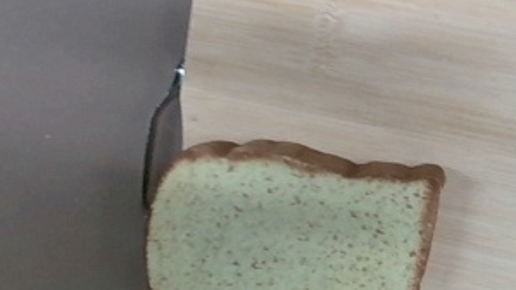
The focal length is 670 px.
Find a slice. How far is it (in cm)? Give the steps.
Pixel: (289, 249)
Opposite edges: (148, 230), (420, 279)
Apparent span = √((420 - 148)² + (279 - 230)²) = 276 px
Real span ≈ 13.8 cm
Depth = focal length × real span / apparent span = 670 × 13.8 / 276 = 33.5 cm
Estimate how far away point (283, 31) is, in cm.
32.7
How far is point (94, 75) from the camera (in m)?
0.366
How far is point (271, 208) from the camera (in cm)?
32.8
